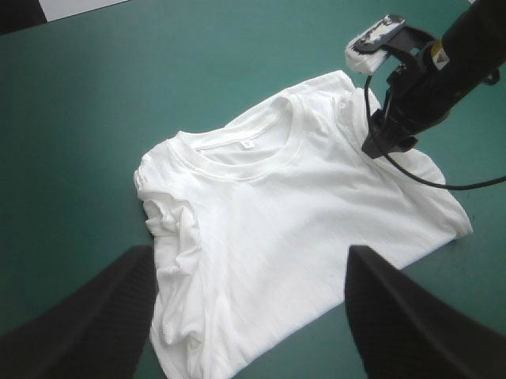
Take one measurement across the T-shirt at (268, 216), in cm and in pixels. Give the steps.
Physical span ~ 26.9 cm
Opposite edges: (216, 129), (326, 311)
Apparent span = sqrt((326 - 216)**2 + (311 - 129)**2) = 213 px
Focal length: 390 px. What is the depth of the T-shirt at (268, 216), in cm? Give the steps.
Depth = focal length * physical span / apparent span = 390 * 26.9 / 213 = 49.3 cm
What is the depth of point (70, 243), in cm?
44.9
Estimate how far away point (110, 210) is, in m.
0.47
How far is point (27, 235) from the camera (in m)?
0.45
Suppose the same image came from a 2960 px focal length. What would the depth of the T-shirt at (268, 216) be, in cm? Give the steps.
Depth = focal length * physical span / apparent span = 2960 * 26.9 / 213 = 373.8 cm
